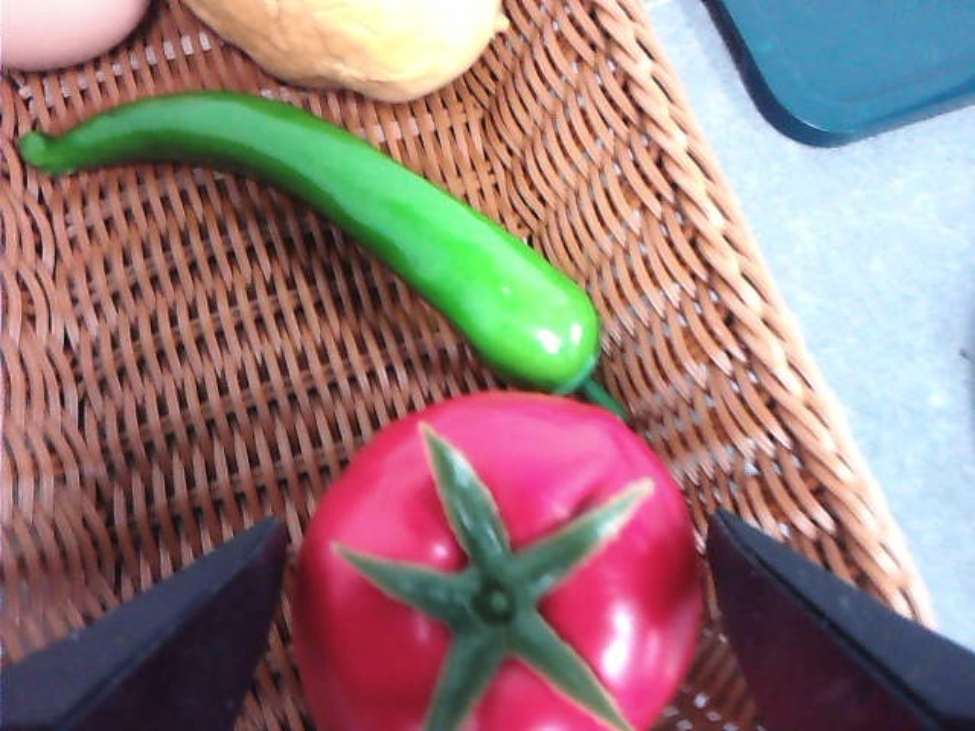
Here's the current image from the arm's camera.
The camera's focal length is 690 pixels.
Input: Plotting raw top-origin pixel (x, y) centers on a standard y-up chart, which point sits nearer the chart's bottom, the pale yellow fruit at <349, 38> or the green chili at <349, 212>?
Output: the pale yellow fruit
Input: If the camera were focused on the pink fruit at <63, 23>, would switching to the tomato at <497, 570> mean focusing farther away?
Output: no
Input: Is pulling the tomato at <497, 570> to the right in the photo a way to move it away from the green chili at <349, 212>?
Output: yes
Input: A robot computes the horizontal offset from the pink fruit at <63, 23> to the tomato at <497, 570> in image pixels, with x increasing rightward. Is that offset positive or negative?
Output: positive
Input: Would a gripper starting at the right edge of the image have more or less risk of hitting the pink fruit at <63, 23> than one at the left edge?
Output: less
Input: Switching sharp focus from the pale yellow fruit at <349, 38> to the tomato at <497, 570>, should the focus distance move nearer or farther?
Output: nearer
